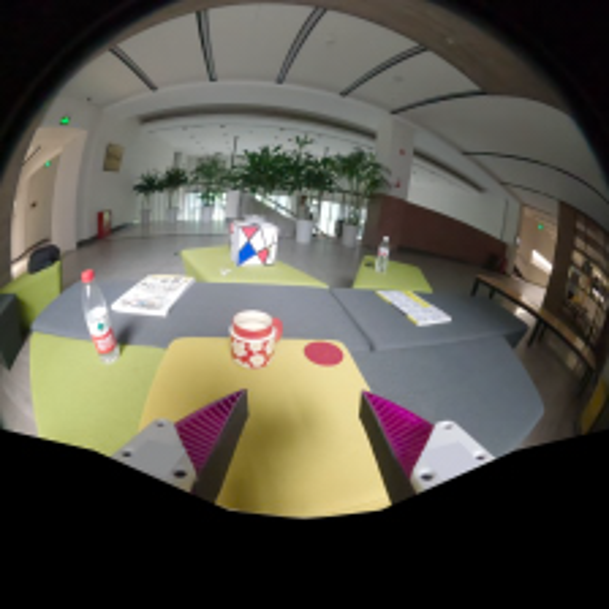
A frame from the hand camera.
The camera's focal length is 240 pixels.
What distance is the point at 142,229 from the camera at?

About 4.521 metres.

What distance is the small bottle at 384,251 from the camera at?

About 1.424 metres.

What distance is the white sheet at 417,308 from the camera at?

About 0.952 metres.

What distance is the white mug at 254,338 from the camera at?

About 0.429 metres.

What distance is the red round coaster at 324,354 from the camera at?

About 0.532 metres.

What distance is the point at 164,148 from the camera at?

About 5.632 metres.

